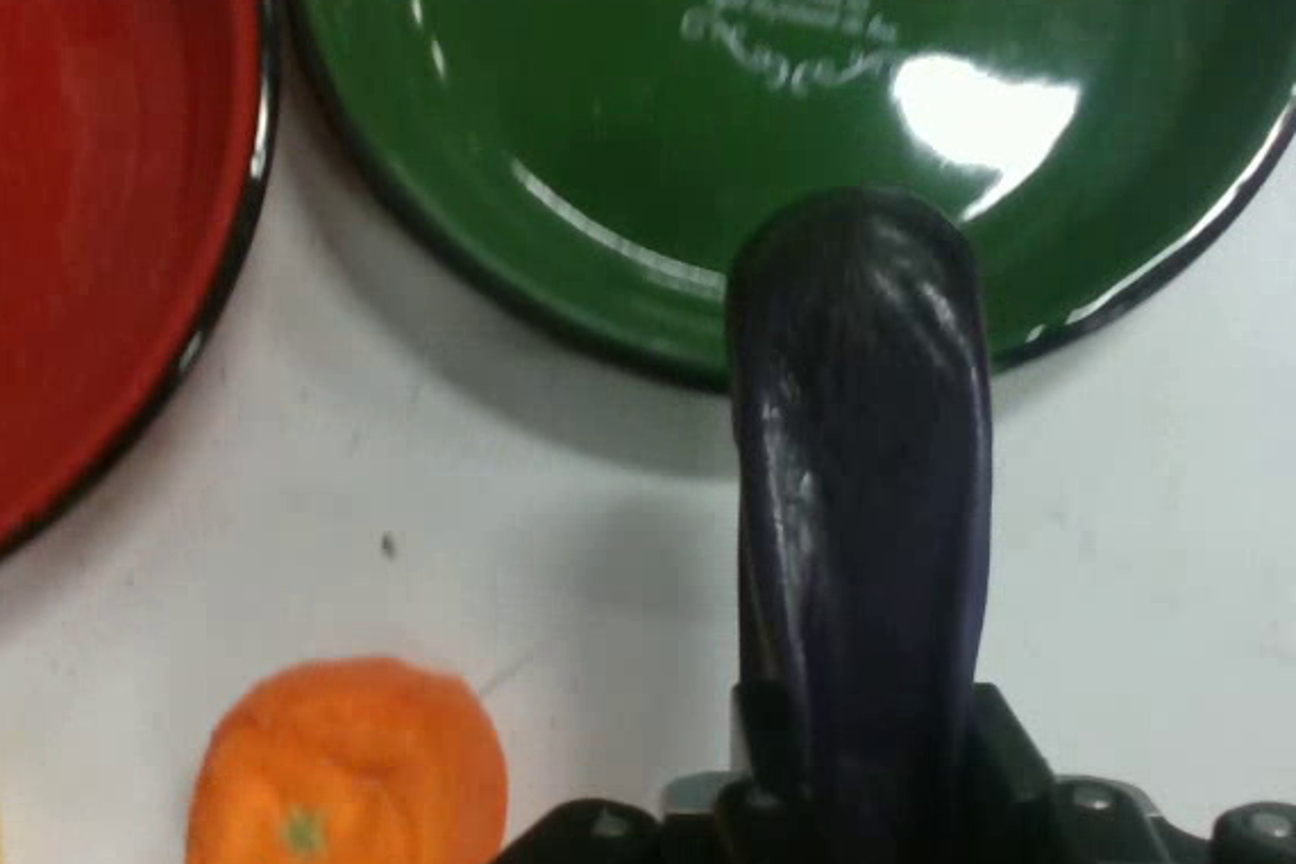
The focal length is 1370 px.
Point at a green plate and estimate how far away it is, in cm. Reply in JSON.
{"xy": [600, 130], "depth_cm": 30.4}
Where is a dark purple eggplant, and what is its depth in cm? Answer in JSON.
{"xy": [859, 490], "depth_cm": 16.7}
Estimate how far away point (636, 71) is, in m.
0.31
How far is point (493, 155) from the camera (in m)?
0.30
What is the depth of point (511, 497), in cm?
29.9
